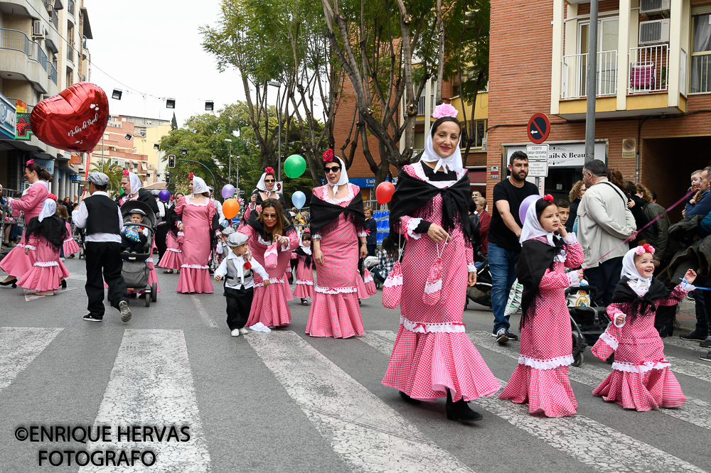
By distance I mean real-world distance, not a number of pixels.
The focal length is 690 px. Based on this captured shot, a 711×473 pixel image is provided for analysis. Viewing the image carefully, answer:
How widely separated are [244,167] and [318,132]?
81.9 ft

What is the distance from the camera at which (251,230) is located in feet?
30.1

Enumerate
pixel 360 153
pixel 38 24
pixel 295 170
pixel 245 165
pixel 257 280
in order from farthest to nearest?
pixel 245 165
pixel 360 153
pixel 38 24
pixel 295 170
pixel 257 280

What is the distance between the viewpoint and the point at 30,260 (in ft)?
38.0

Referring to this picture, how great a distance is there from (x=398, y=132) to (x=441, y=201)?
20649 mm

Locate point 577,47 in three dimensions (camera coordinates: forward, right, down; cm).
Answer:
(1934, 626, -534)

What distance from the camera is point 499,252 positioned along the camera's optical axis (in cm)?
801

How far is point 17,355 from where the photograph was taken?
643 cm

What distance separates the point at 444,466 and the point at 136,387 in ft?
8.81

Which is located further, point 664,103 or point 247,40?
point 247,40

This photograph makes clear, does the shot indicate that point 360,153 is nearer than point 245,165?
Yes

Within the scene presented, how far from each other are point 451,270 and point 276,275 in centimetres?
440

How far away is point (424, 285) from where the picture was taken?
507cm

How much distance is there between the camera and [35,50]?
34.3 metres

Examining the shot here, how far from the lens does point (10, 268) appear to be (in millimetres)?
12156

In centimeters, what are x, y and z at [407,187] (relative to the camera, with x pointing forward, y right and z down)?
(515, 39, -37)

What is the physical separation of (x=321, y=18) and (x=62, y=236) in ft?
62.1

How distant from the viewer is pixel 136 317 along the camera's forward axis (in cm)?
933

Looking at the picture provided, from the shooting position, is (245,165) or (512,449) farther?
(245,165)

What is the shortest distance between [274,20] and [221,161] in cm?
5166

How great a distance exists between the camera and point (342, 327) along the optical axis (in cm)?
820

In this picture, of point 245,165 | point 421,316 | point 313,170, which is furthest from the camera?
point 245,165

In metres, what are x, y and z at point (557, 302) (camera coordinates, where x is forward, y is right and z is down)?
(5.24, 1.54, 0.51)
